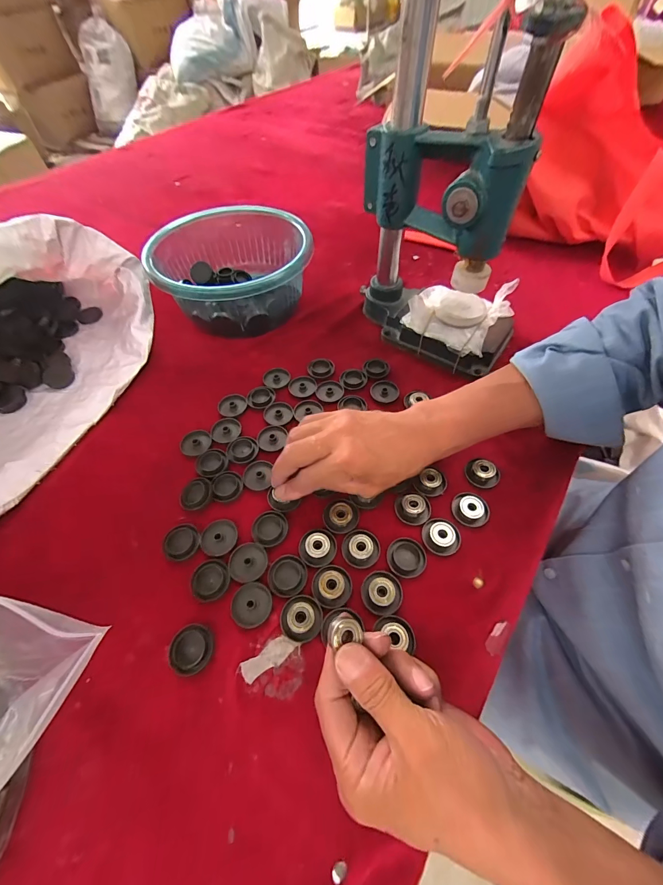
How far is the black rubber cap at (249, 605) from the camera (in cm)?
27.4
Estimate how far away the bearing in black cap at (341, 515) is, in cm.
31.4
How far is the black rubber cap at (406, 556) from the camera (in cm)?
29.5
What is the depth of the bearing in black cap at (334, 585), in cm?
27.8
